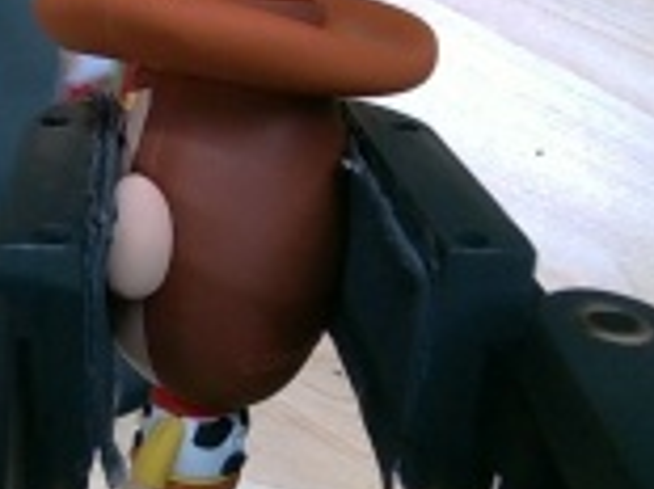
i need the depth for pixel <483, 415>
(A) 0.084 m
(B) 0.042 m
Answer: (A) 0.084 m
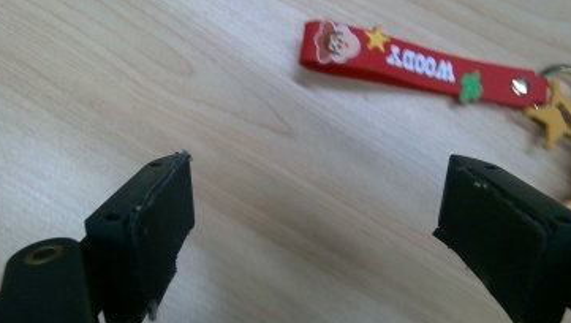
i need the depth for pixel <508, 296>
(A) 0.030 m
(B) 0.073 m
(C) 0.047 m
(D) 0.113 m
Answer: (B) 0.073 m
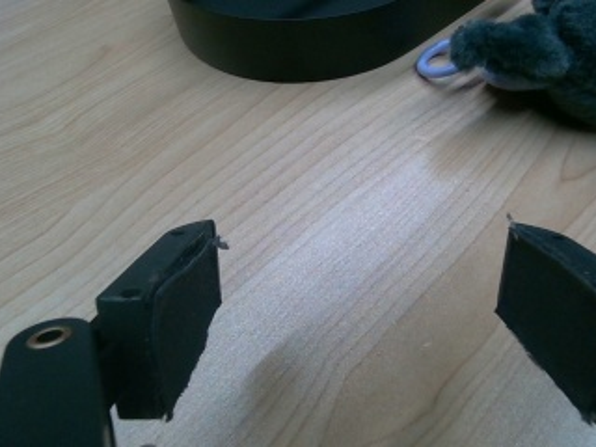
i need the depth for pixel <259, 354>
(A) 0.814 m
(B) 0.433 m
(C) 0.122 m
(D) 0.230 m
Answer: (C) 0.122 m
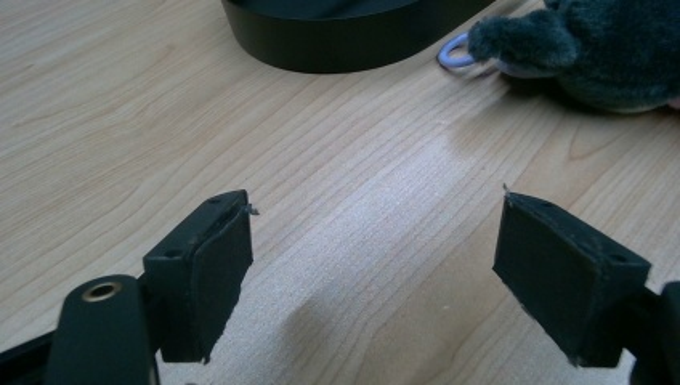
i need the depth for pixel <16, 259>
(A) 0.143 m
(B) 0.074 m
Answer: (A) 0.143 m
